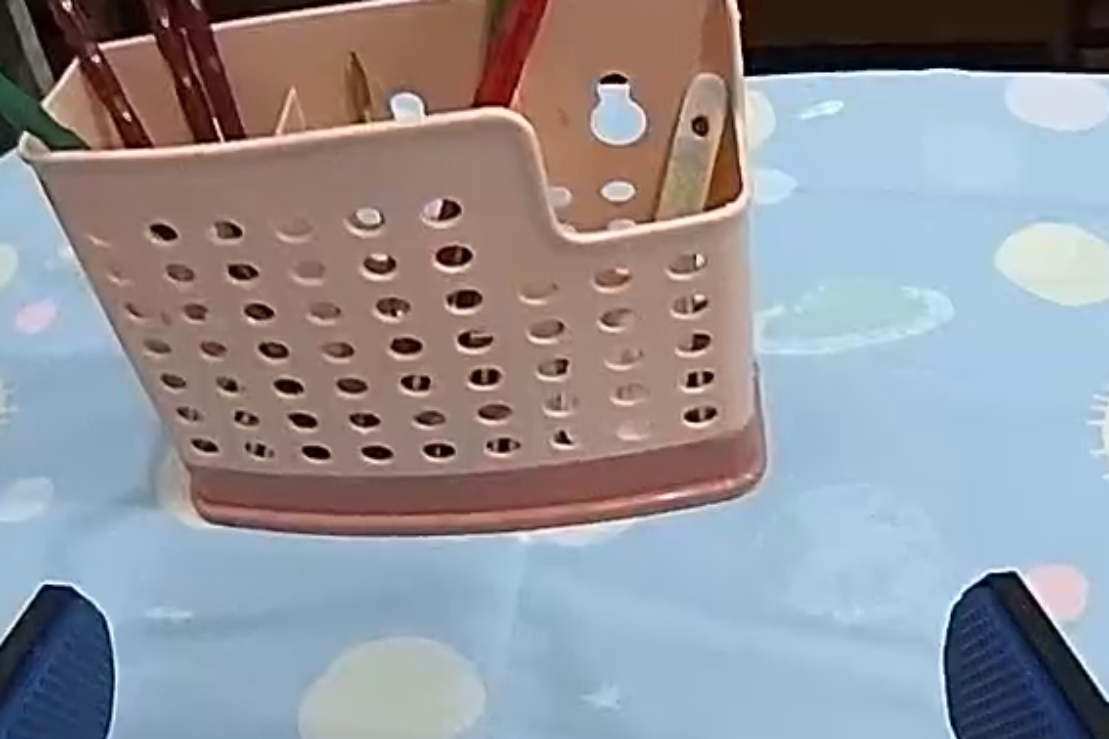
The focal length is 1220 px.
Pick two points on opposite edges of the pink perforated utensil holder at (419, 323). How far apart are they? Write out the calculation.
True size ≈ 15.8 cm
Edge pixels: (372, 3), (434, 529)
Size in pixels = √((434 − 372)² + (529 − 3)²) = 530 px
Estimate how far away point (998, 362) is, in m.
0.380
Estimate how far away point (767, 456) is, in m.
0.366
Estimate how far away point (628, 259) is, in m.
0.302
